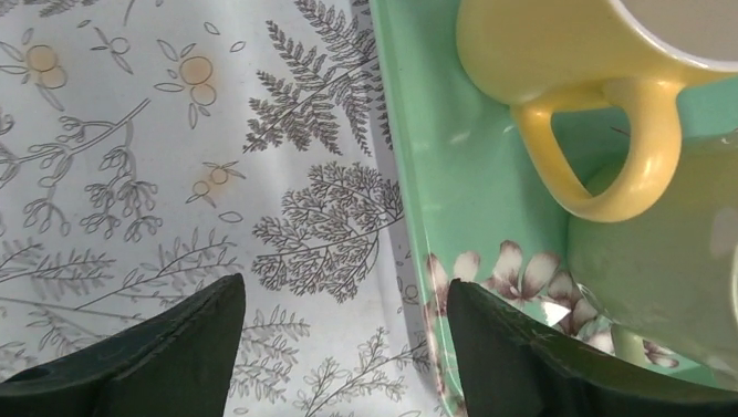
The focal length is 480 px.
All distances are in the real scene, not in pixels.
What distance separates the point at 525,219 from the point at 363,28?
0.11m

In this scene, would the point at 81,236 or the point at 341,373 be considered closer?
the point at 81,236

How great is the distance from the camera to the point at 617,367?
80mm

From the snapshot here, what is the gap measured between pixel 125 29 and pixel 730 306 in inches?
8.95

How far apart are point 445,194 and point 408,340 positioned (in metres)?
0.07

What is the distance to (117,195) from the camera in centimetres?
18.7

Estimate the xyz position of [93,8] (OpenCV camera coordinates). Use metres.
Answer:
(-0.108, -0.078, 0.184)

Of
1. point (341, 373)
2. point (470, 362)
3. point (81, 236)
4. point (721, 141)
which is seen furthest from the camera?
point (341, 373)

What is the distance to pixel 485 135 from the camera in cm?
21.3

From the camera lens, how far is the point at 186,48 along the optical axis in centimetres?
19.1

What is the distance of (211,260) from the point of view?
19.5cm

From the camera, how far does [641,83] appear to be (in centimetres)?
12.5

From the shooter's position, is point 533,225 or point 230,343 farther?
point 533,225

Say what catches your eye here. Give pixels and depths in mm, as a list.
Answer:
- pale green cup (678, 250): 152 mm
- yellow cup (546, 29): 134 mm

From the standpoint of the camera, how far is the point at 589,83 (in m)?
0.14

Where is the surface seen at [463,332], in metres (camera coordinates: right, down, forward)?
(0.026, 0.035, 0.132)

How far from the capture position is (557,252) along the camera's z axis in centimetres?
22.1

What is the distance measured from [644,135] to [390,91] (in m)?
0.10
